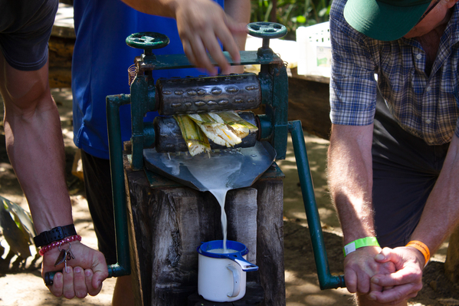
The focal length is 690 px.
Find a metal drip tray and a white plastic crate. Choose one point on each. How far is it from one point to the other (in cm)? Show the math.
Metal drip tray: at (212, 167), depth ≈ 136.7 cm
White plastic crate: at (314, 50), depth ≈ 234.0 cm
Difference in the image plane ≈ 49.4 cm
Depth difference = 234.0 - 136.7 = 97.3 cm
Distance = √(difference in the image plane² + depth difference²) = √(49.4² + 97.3²) = 109.1 cm
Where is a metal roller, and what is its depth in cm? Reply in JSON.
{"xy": [208, 93], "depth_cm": 132.1}
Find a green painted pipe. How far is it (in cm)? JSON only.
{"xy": [116, 191], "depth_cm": 137.8}
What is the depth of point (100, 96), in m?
1.623
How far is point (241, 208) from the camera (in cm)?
134.6
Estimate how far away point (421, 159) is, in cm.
201.3
